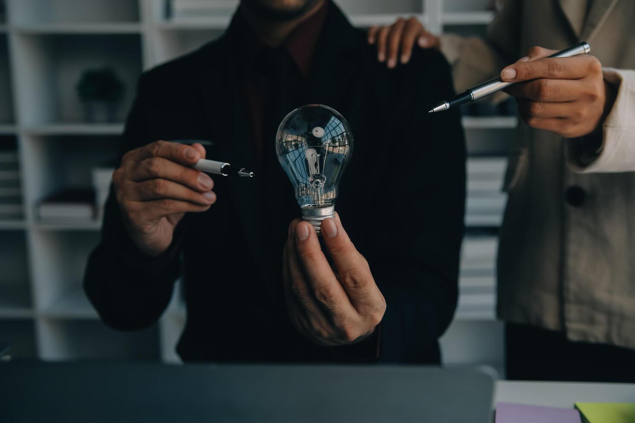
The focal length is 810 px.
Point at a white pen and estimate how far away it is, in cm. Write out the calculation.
Location: (221, 168)
Edges: (193, 165), (252, 174)
Size in the image = sqrt((252 - 193)^2 + (174 - 165)^2) = 60 px
True size ≈ 4.7 cm
Distance = focal length * true size / size in the image = 810 * 4.7 / 60 = 63.5 cm
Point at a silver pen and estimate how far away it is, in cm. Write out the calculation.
Location: (500, 83)
Edges: (428, 112), (588, 45)
Size in the image = sqrt((588 - 428)^2 + (112 - 45)^2) = 173 px
True size ≈ 13.6 cm
Distance = focal length * true size / size in the image = 810 * 13.6 / 173 = 63.7 cm
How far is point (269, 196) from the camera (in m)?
0.803
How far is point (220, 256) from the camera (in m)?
0.821
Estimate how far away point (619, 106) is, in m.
0.658
